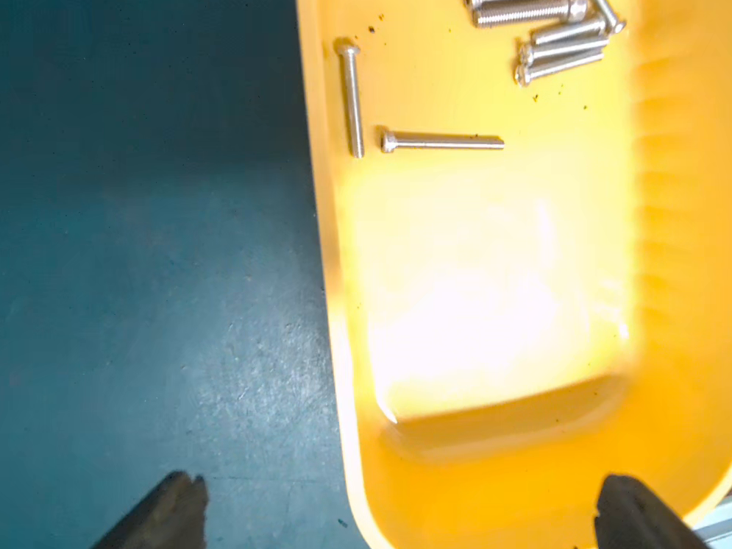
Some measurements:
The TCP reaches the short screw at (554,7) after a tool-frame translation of 6 cm right, 7 cm up and 17 cm forward.
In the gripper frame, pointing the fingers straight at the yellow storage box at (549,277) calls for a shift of 7 cm right and 4 cm down.
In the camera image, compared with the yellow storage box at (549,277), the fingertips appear lower.
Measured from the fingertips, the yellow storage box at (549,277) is 16 cm away.
